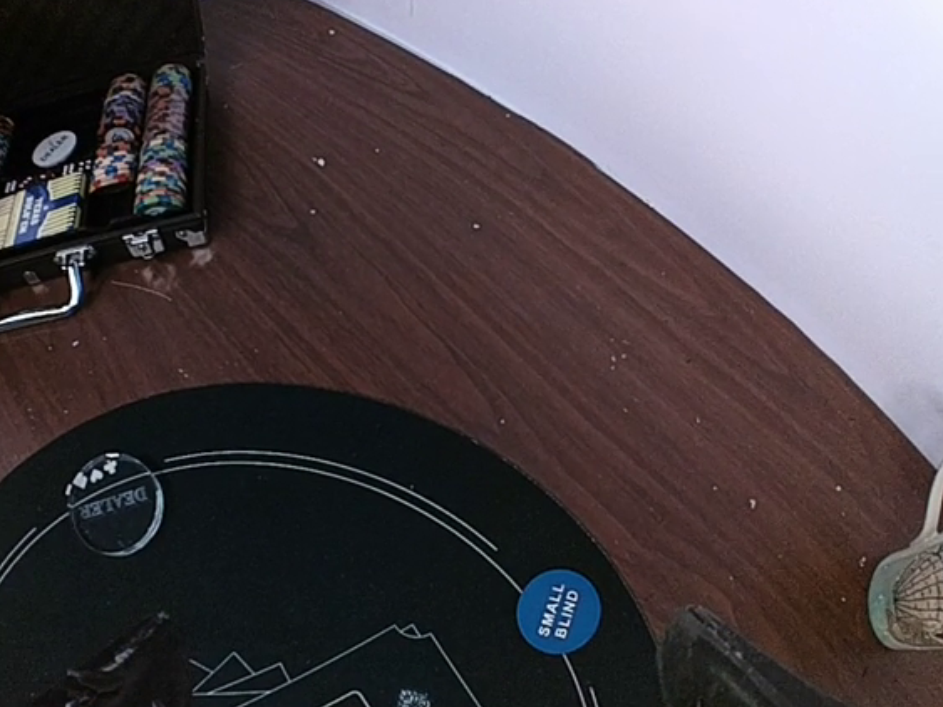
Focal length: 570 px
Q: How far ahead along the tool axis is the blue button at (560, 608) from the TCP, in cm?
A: 14.4 cm
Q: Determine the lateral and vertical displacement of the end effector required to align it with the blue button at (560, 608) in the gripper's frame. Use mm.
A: Right: 78 mm, down: 160 mm
